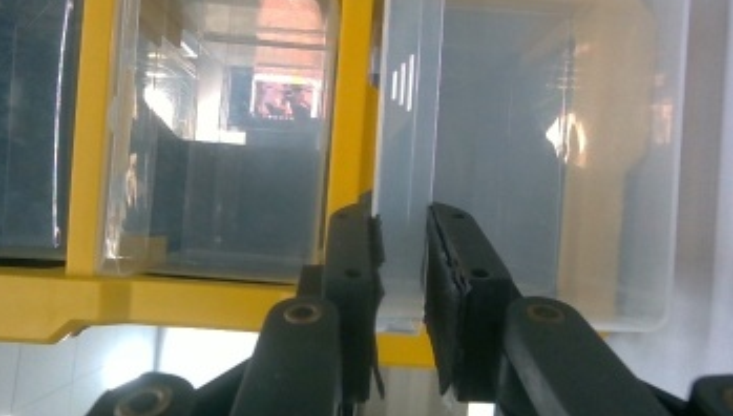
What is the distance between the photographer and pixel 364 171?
17.3 centimetres

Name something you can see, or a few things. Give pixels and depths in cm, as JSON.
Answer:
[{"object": "drawer", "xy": [526, 152], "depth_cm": 15.6}]

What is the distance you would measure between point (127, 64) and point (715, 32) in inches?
7.85

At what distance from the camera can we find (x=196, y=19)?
0.595 ft

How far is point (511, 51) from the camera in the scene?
0.513ft

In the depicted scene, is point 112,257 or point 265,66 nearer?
point 112,257

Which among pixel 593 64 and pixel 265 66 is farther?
pixel 265 66

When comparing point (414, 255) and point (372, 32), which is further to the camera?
point (372, 32)

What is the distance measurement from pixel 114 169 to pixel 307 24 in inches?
3.62

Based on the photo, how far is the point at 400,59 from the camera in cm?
9.7

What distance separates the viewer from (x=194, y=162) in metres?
0.180

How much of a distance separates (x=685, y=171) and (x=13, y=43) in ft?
0.797

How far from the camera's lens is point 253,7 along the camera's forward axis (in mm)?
181

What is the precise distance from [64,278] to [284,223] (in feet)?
0.262

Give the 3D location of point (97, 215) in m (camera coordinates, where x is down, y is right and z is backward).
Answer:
(0.003, -0.097, -0.161)

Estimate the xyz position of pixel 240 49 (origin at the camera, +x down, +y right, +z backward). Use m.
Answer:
(-0.064, -0.051, -0.183)

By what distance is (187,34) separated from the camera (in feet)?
0.596

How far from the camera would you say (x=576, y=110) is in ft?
0.515
